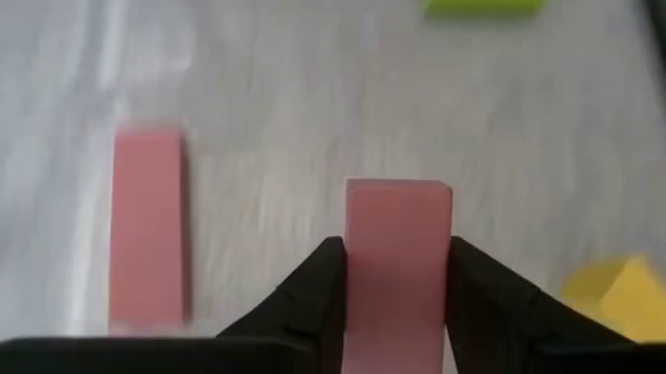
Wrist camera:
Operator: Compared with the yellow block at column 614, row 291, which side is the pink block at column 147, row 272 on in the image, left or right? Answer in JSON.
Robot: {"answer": "left"}
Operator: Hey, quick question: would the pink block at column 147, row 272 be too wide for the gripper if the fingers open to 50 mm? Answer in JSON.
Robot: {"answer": false}
